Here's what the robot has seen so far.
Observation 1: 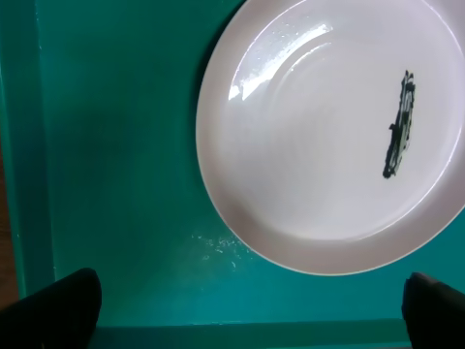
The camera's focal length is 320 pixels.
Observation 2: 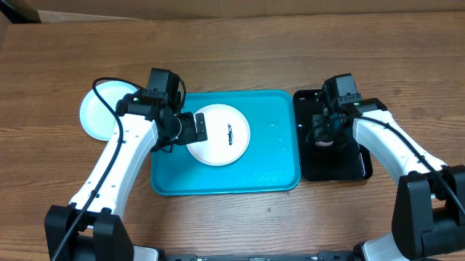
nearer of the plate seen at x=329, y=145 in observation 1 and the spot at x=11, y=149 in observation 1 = spot at x=11, y=149 in observation 1
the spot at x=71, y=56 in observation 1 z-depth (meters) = 0.167
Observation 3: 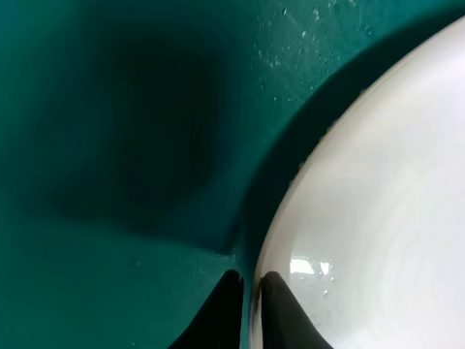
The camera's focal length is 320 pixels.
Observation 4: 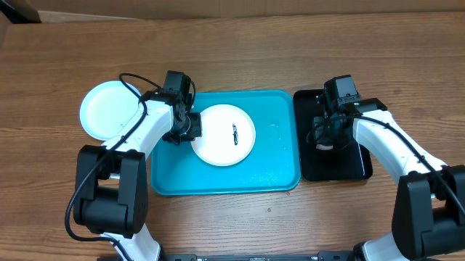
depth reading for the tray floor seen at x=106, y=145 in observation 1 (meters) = 0.182
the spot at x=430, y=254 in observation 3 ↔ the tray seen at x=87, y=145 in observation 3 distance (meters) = 0.119
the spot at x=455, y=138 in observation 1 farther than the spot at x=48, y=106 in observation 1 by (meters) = 0.031
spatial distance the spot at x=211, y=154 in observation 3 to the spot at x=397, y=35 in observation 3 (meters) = 0.065
